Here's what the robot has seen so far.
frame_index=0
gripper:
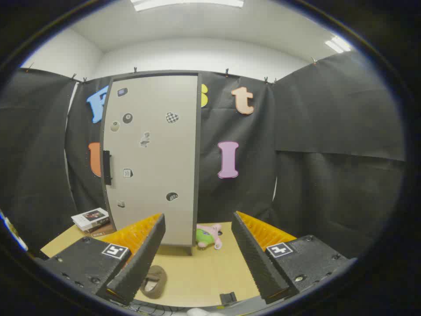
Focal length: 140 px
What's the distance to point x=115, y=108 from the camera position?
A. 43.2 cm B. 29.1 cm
A.
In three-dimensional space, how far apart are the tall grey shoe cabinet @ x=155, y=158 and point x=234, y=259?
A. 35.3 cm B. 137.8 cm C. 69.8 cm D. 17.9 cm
C.
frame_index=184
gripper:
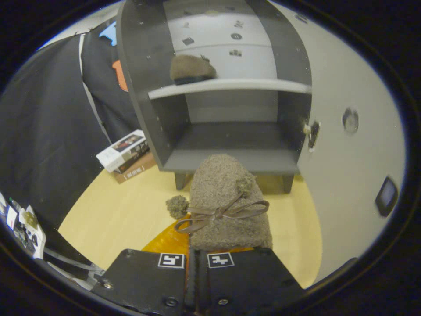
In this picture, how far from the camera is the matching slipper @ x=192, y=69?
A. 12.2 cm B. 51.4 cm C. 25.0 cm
C.
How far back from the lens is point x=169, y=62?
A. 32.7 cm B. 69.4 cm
A.
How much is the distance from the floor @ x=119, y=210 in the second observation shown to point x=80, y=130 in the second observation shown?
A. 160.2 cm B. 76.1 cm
B.
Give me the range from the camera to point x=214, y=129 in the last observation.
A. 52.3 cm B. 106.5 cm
A.
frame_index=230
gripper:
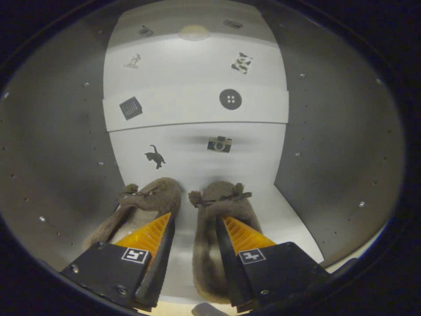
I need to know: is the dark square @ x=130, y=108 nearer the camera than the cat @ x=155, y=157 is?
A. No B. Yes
B.
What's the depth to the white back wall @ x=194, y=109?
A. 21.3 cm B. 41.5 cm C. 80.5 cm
A.
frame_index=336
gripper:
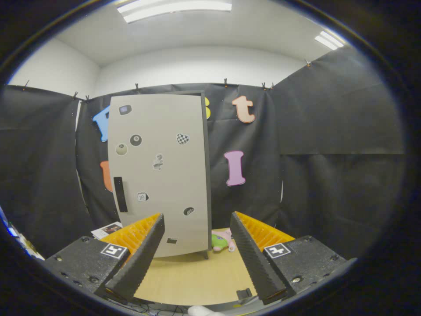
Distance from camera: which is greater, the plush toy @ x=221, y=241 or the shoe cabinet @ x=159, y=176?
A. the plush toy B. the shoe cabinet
A.
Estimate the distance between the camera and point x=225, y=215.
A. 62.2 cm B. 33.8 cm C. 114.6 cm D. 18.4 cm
C.
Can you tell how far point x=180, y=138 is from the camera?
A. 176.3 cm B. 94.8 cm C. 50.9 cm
C.
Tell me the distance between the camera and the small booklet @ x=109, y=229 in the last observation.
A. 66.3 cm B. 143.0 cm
A.
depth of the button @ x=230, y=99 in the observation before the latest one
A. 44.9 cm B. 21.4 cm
B.
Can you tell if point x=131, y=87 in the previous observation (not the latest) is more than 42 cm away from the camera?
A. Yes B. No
B.
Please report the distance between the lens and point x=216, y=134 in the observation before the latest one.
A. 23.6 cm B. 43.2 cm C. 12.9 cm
A.
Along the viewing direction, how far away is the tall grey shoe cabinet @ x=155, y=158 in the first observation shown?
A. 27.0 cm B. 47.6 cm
B.
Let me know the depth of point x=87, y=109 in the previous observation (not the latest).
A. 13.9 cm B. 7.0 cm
A.
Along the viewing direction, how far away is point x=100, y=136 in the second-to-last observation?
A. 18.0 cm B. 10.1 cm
A.
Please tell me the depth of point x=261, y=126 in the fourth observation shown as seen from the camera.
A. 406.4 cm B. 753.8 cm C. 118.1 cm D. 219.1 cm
C.
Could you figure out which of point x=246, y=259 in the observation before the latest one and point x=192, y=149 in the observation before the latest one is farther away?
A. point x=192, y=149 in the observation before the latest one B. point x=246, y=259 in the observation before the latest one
A.
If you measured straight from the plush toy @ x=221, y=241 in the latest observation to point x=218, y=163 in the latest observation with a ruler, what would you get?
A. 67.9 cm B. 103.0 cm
A.
